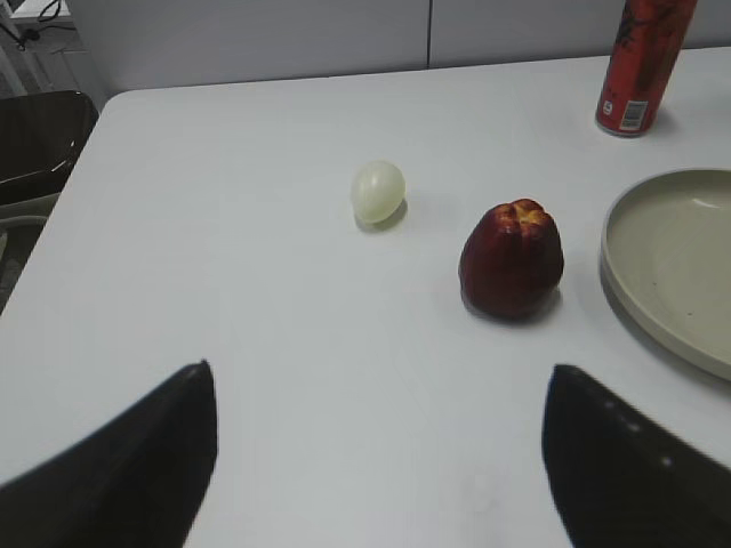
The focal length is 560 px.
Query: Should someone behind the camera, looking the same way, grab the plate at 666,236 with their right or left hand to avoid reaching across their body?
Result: right
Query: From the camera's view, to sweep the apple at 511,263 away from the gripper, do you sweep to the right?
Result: yes
